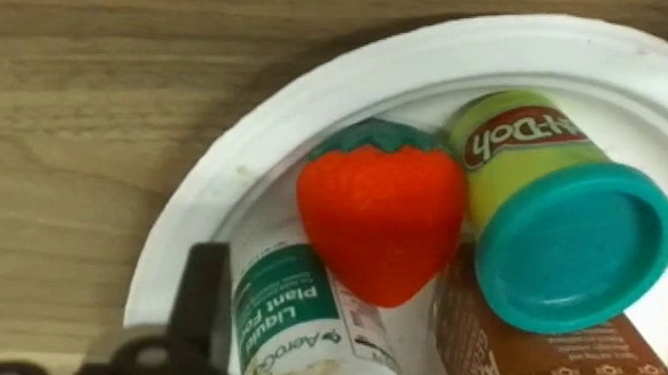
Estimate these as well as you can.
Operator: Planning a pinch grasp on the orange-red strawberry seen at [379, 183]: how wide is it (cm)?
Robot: Probably around 4 centimetres.
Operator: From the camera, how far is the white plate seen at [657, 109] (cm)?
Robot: It's 24 centimetres away.
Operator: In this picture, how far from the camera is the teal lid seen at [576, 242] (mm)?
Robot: It's 208 millimetres away.
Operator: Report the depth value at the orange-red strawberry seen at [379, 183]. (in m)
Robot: Looks like 0.21 metres.
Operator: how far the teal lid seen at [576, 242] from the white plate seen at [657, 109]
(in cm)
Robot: Best guess: 6 centimetres.
